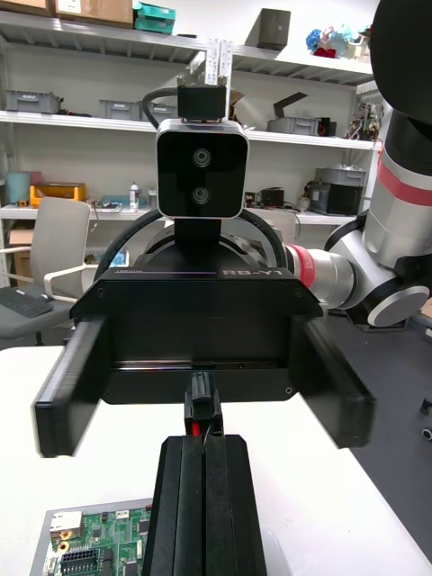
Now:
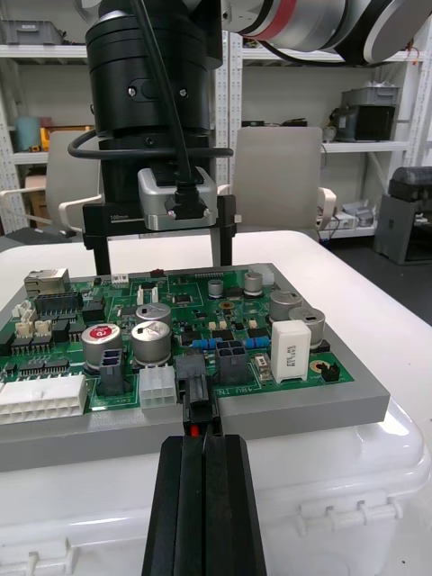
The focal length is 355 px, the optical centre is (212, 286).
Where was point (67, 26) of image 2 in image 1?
[65, 94]
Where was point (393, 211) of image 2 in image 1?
hidden
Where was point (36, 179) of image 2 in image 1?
[20, 233]
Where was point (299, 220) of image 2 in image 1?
hidden
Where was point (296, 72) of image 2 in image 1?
[275, 148]
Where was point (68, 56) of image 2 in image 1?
[64, 124]
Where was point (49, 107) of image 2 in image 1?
[39, 163]
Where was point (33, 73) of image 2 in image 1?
[28, 131]
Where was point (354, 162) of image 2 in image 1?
[325, 231]
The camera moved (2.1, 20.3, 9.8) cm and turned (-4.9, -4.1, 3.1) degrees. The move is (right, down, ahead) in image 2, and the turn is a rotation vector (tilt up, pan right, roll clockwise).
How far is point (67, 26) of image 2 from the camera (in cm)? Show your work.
Same point in image 1: (65, 94)
Lens distortion: too large to triangulate
Depth ~ 218.9 cm
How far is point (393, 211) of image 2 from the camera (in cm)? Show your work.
Same point in image 1: hidden, so can't triangulate
Depth ~ 246.1 cm
